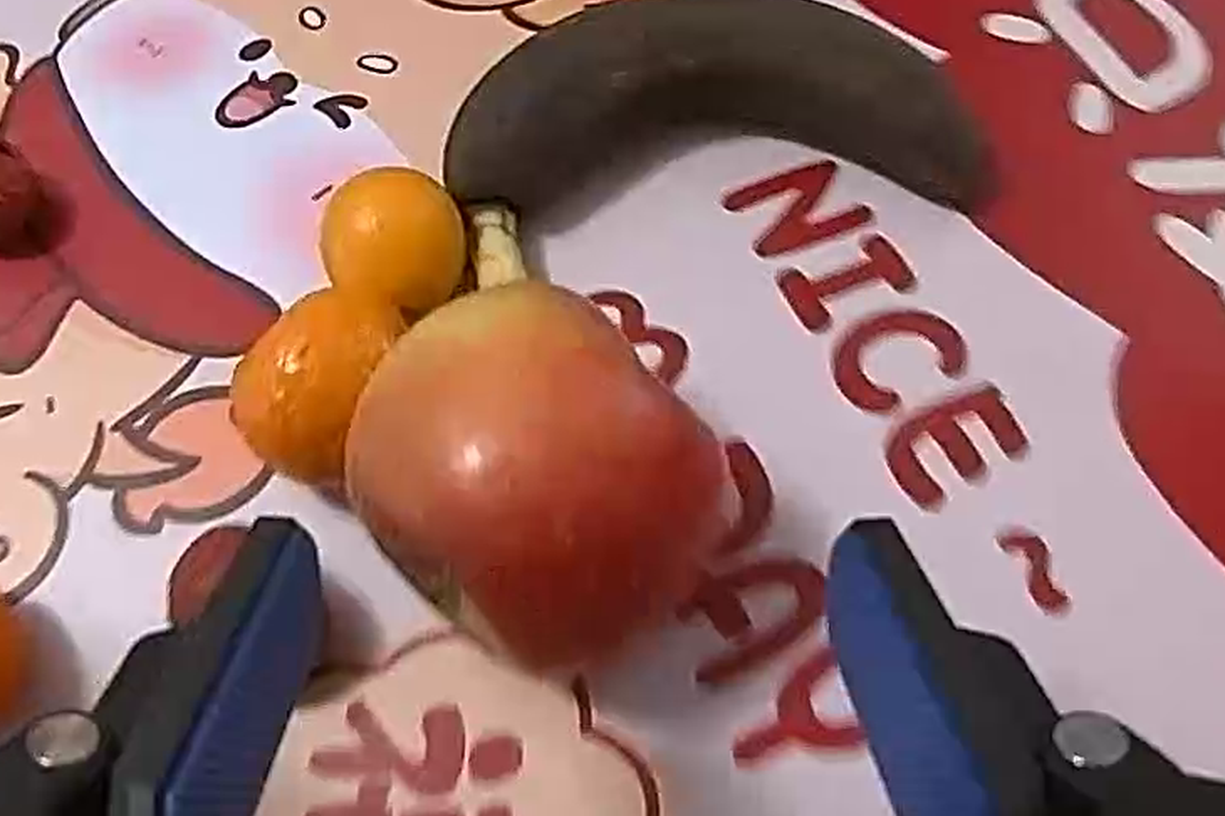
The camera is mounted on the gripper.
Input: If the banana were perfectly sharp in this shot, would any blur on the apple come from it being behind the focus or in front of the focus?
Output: In front of the focus.
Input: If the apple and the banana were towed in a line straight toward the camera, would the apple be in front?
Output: Yes.
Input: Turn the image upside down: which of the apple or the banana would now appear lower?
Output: The banana.
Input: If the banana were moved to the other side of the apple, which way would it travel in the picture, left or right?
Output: Left.
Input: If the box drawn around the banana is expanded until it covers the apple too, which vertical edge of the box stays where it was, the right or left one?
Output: Right.
